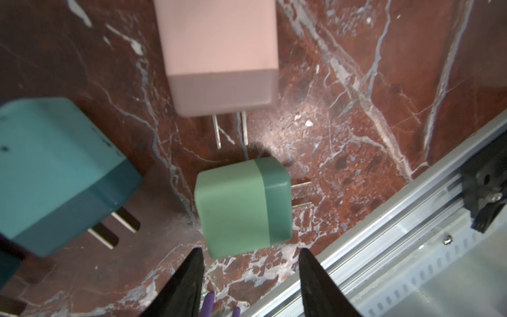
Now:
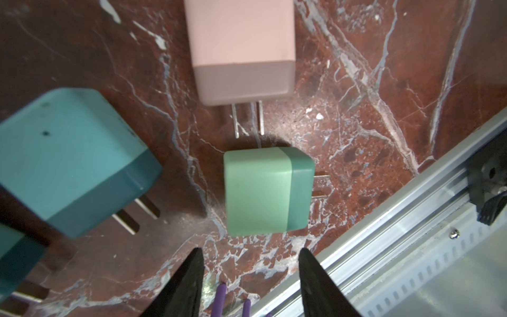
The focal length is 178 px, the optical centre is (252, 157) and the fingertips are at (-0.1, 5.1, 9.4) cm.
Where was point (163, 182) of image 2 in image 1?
[144, 192]
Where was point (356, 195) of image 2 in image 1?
[347, 203]
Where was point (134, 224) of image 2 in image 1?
[113, 238]
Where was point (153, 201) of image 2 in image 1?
[133, 213]
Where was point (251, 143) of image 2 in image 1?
[237, 151]
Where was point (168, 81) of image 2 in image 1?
[146, 88]
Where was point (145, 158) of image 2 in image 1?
[121, 170]
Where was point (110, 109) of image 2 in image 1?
[82, 119]
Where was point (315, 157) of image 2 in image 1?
[305, 165]
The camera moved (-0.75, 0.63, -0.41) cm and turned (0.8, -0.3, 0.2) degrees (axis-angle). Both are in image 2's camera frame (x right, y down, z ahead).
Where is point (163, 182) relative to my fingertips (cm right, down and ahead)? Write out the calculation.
Same point in image 1: (144, 192)
Lens distortion: small
Corrected for the turn = (144, 192) rotated by (-0.8, 0.3, -0.2) degrees = (145, 195)
Disparity in x = 145 - 163 = -18 px
Pixels from centre = 145 - 252 = -107 px
Depth = (focal length * move right - pixels from centre * move ahead) / disparity = (178 * (-0.75) - (-107) * (-0.41)) / (-18) = (-133.5 - 43.87) / (-18) = -177.37 / (-18) = 9.9 cm
Right of the camera = (x - centre x) * depth / focal length = (163 - 252) * 9.9 / 178 = -5.0 cm
Down from the camera = (y - centre y) * depth / focal length = (182 - 157) * 9.9 / 178 = 1.4 cm
Offset = (right, down, depth) - fingertips = (-5.0, 1.4, 9.9) - (-0.1, 5.1, 9.4) = (-4.9, -3.7, 0.5) cm
Between the fingers? no
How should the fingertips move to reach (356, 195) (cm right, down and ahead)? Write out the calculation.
Same point in image 1: (347, 203)
Lens distortion: small
Corrected for the turn = (347, 203) rotated by (-0.8, 0.3, -0.2) degrees = (349, 205)
Disparity in y = 205 - 195 = 10 px
Pixels from centre = 205 - 157 = 48 px
Depth = (focal length * move down - pixels from centre * move ahead) / disparity = (178 * 0.63 - 48 * (-0.41)) / 10 = (112.14 - (-19.68)) / 10 = 131.82 / 10 = 13.2 cm
Right of the camera: about 7.7 cm
Down from the camera: about 2.6 cm
Offset = (right, down, depth) - fingertips = (7.7, 2.6, 13.2) - (-0.1, 5.1, 9.4) = (7.8, -2.5, 3.8) cm
Between the fingers? no
